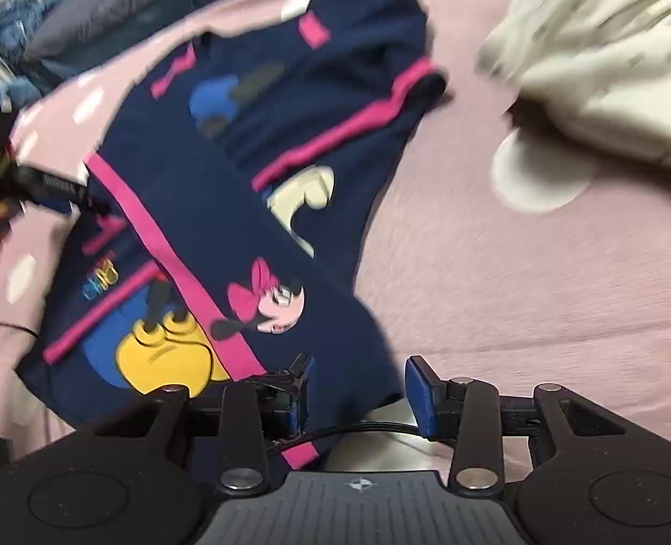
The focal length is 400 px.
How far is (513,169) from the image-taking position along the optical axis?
271 millimetres

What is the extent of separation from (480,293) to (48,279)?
1.848ft

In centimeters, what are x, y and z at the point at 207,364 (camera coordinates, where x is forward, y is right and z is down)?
(32.2, -10.9, 7.7)

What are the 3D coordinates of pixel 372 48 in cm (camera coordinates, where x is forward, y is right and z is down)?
(34.4, 3.3, -21.6)

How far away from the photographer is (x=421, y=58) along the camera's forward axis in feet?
1.073

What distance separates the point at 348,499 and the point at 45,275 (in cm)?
61.2

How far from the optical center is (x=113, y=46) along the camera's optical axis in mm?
1145

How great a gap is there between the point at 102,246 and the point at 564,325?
49.3cm

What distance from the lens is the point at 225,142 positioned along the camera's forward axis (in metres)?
0.406

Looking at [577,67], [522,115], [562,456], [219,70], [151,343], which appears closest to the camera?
[562,456]

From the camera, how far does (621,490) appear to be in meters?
0.044

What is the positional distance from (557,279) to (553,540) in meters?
0.225

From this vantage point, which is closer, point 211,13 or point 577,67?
point 577,67

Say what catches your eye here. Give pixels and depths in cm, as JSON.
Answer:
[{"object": "cream knitted garment", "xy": [640, 64], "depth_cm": 15.9}]

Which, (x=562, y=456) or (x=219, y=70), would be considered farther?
(x=219, y=70)

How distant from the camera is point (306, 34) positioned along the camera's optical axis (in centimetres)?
41.8

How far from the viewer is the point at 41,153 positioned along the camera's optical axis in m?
0.636

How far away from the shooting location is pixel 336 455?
22.7cm
